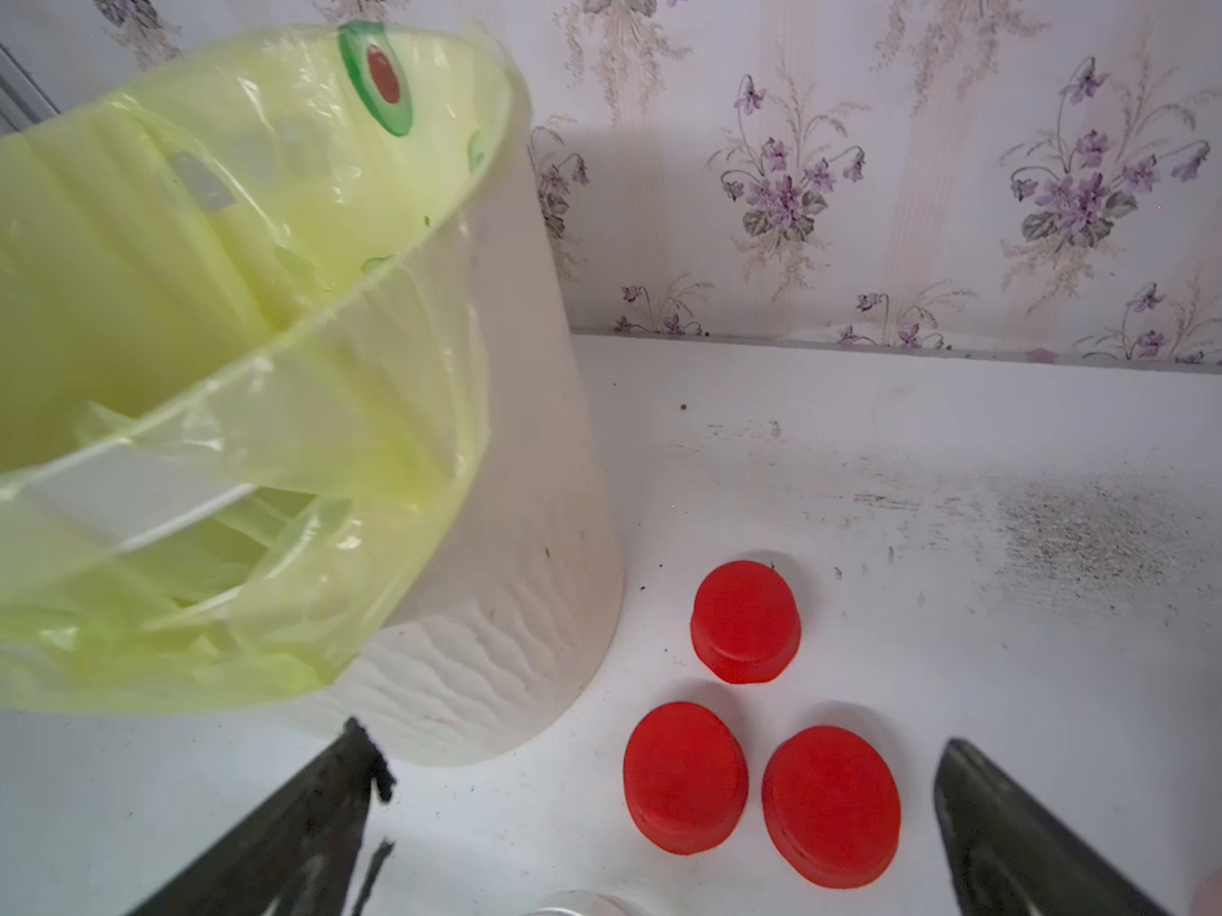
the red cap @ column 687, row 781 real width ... 6.7 cm.
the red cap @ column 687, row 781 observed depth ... 30.0 cm.
